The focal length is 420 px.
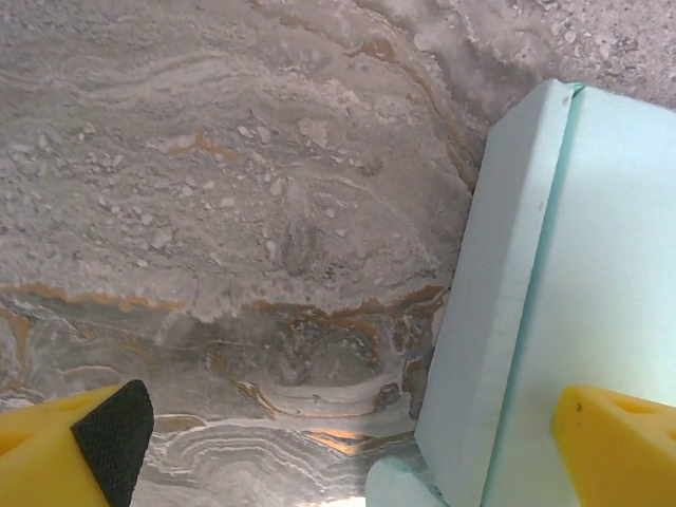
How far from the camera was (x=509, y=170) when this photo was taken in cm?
10.8

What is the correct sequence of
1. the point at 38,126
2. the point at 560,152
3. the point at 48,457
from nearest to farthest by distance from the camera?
the point at 48,457, the point at 560,152, the point at 38,126

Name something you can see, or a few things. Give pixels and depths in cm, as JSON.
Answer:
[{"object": "box", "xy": [592, 243], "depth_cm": 9.6}]

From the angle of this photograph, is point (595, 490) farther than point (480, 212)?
No

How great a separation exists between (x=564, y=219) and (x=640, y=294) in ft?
0.09

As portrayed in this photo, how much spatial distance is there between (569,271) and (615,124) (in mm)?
37

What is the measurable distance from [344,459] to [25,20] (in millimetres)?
165

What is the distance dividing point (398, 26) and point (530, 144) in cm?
6.4

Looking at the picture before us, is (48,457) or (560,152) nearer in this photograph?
(48,457)

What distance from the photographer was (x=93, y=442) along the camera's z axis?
7.5 cm

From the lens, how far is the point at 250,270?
128 mm

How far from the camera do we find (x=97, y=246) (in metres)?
0.12

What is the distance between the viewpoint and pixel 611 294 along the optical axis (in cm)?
9.6

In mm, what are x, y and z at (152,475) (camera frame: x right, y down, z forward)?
(-58, 67, 124)

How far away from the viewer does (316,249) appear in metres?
0.13

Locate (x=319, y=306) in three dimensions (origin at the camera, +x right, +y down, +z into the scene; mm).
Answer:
(-7, 16, 129)

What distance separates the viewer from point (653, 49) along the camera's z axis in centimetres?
14.1

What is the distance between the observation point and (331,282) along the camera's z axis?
13.0cm
